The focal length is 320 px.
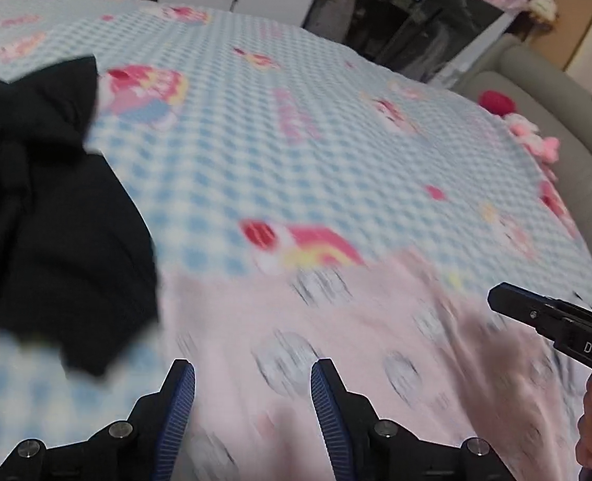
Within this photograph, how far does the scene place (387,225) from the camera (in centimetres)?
35.7

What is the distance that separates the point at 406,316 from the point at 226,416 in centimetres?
17.9

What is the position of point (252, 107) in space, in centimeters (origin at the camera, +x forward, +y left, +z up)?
(43.2, 5.7, 19.2)

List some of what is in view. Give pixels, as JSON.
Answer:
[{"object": "grey padded headboard", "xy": [571, 147]}]

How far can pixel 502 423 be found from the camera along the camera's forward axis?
23.4 centimetres

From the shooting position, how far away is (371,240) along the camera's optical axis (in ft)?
1.064

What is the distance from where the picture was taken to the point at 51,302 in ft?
0.420

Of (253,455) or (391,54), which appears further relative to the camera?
(391,54)

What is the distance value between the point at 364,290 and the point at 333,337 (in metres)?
0.063

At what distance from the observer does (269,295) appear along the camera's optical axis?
0.222 meters

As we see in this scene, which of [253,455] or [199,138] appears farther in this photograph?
[199,138]

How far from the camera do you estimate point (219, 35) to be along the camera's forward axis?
0.671 metres

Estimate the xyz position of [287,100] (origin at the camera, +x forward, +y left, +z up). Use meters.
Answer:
(0.499, 0.008, 0.234)

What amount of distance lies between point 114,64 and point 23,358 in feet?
1.477

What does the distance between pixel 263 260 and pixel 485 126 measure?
35.99 inches

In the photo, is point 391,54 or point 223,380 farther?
point 391,54

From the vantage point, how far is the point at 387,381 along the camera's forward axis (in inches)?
8.17

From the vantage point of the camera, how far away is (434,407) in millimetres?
212
